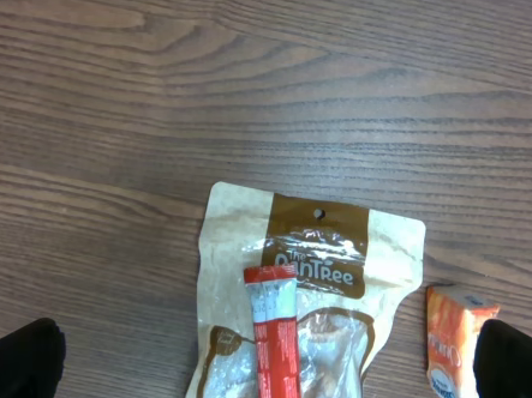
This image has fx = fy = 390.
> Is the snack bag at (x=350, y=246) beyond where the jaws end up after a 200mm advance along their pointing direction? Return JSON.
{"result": false}
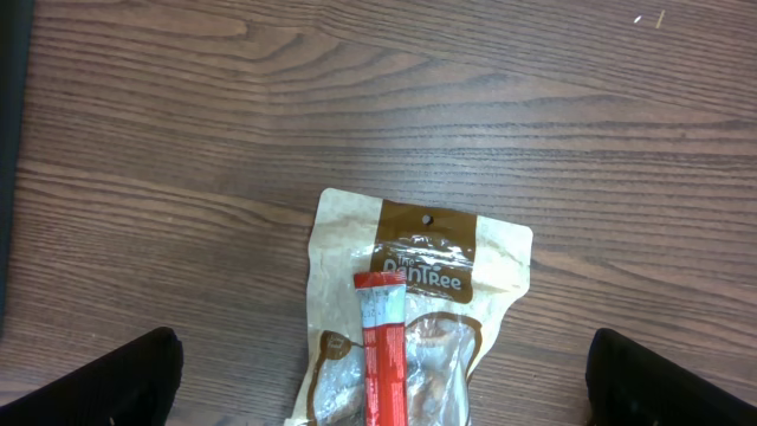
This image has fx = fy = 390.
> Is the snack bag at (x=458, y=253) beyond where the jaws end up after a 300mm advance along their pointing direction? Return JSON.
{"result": false}
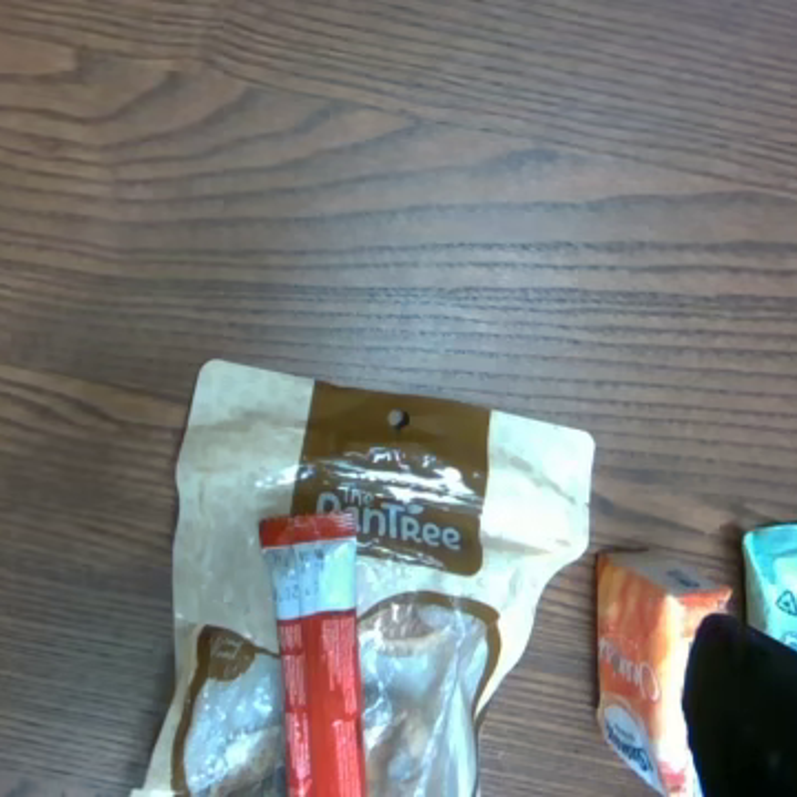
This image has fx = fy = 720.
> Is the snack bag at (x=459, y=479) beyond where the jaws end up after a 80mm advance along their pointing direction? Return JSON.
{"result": true}
